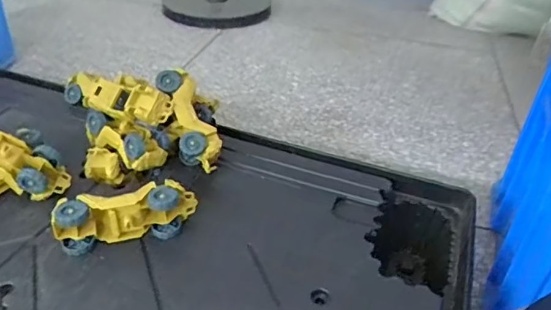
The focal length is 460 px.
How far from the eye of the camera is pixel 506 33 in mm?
1264

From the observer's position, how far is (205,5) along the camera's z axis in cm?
140.8

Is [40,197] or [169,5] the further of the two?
[169,5]

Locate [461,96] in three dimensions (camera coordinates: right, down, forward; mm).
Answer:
(456, -143, 1129)

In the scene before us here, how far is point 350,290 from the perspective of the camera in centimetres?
55.6

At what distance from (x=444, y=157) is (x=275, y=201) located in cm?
44.5

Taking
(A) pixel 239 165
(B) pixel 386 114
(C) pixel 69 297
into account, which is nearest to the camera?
(C) pixel 69 297

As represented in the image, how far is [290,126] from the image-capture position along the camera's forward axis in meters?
1.008

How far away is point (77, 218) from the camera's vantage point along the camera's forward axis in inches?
22.05

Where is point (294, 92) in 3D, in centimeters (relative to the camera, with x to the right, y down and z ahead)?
(4.5, -14.6, 108.6)

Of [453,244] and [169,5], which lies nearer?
[453,244]

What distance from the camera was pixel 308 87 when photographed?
1092 mm

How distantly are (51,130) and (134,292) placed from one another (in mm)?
413

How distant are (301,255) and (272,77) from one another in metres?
0.641

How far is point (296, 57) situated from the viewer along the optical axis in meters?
1.174

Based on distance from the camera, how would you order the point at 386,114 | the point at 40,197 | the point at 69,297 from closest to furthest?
the point at 69,297 < the point at 40,197 < the point at 386,114

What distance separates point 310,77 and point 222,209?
1.829ft

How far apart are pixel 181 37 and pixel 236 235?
2.726ft

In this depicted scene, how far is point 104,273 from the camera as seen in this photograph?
0.562 meters

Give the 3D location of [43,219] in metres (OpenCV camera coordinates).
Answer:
(-0.312, 0.087, 0.620)

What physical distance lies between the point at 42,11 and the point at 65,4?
70mm

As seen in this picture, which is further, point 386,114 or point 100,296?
point 386,114

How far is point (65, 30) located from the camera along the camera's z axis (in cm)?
134.3
